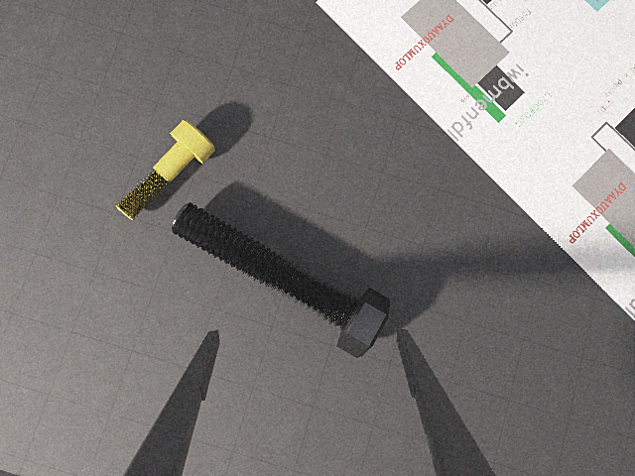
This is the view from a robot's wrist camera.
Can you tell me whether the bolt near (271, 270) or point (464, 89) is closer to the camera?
the bolt near (271, 270)

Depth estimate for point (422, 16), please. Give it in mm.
230 millimetres

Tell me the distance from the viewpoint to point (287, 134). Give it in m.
0.220 metres

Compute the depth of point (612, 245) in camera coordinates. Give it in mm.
219 millimetres

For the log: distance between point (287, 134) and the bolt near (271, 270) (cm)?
6.8 centimetres

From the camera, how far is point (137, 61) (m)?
0.222 metres

